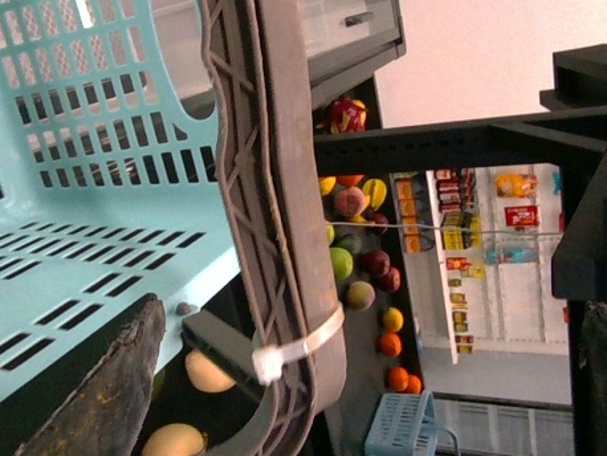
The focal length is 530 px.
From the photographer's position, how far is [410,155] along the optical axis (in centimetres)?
77.2

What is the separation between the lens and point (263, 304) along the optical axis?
0.159 metres

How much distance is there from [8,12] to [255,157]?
0.294 m

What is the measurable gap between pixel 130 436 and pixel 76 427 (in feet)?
0.063

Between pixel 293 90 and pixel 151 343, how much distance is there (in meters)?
0.075

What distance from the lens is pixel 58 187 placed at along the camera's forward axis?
1.288ft

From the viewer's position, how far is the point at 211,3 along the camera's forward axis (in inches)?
4.93

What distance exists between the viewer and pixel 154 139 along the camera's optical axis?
1.125 feet

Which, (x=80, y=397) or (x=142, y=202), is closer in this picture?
(x=80, y=397)

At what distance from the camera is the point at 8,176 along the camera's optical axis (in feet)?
1.272

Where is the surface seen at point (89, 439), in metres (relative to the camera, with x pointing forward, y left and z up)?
(0.078, 0.031, -0.030)

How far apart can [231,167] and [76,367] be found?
71mm

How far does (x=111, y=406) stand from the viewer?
0.274 feet

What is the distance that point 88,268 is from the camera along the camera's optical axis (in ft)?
1.013

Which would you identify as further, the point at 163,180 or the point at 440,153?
the point at 440,153

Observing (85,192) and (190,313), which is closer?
(190,313)

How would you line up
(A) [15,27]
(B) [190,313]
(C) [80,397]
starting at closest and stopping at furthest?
(C) [80,397], (B) [190,313], (A) [15,27]

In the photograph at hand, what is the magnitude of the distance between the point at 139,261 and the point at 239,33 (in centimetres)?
20.6

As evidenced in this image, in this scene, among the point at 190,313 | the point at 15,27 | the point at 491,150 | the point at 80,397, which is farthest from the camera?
the point at 491,150

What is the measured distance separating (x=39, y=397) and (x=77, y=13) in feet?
1.016

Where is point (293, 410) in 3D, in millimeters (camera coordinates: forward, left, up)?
(174, 3, -59)

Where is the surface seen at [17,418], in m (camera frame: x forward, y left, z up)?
(0.071, 0.037, -0.025)

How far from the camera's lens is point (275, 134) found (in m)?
0.138
